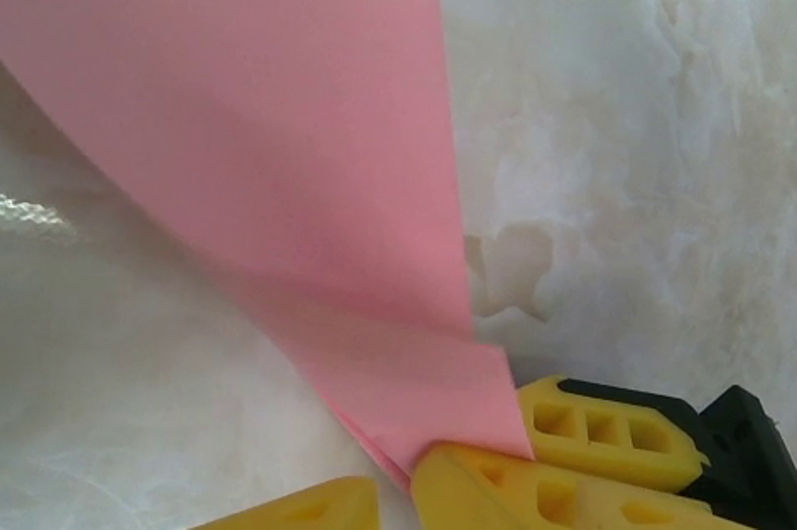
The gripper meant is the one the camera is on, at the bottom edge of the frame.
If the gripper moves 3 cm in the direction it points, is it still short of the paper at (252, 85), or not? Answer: Yep.
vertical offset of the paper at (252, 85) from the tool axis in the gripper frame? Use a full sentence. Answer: The up/down move of the end effector in its own frame that lines it up with the paper at (252, 85) is 5.0 cm up.
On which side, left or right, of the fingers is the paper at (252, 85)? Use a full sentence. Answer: To line up with the paper at (252, 85), the gripper must shift left.
